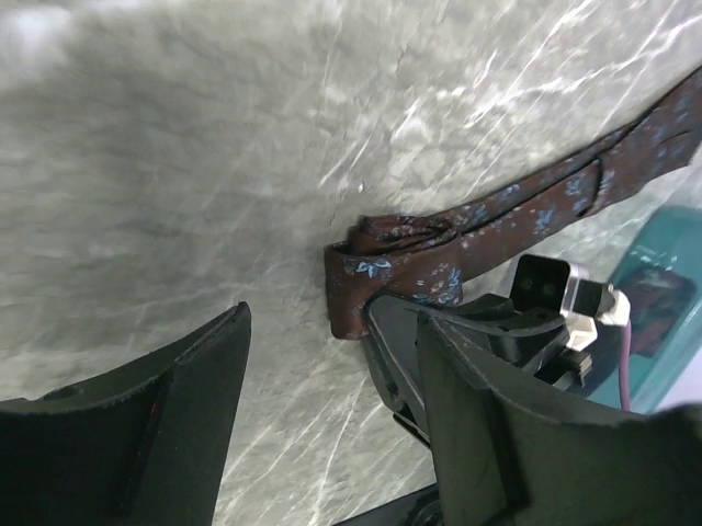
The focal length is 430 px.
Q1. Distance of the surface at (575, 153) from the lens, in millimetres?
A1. 295 mm.

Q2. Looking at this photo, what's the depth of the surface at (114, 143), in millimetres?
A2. 125 mm.

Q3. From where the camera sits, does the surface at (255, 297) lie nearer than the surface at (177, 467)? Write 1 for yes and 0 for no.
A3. 0

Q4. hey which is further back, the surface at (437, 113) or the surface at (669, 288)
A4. The surface at (669, 288).

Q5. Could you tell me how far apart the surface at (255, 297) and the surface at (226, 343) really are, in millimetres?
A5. 62 mm.

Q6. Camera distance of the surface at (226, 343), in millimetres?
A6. 122 mm.

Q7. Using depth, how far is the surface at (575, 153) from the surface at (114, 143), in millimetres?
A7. 285 mm.

